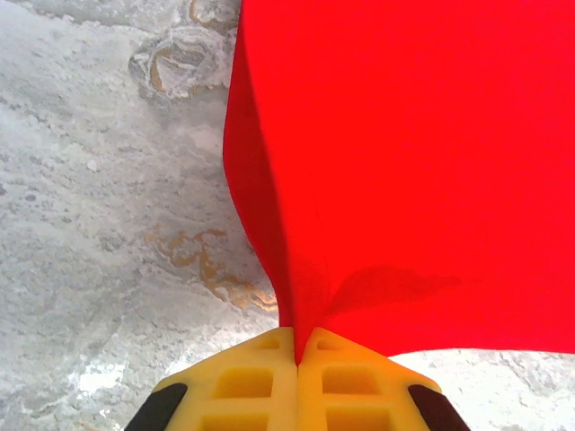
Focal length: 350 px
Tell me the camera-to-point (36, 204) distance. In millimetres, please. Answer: 111mm
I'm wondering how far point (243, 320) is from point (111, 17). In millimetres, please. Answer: 112mm
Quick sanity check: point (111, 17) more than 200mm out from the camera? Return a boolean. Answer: False
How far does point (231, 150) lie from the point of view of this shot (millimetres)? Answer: 126mm
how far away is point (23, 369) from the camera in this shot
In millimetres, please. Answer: 113mm
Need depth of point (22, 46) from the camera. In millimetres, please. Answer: 108mm
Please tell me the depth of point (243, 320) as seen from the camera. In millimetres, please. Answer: 130mm
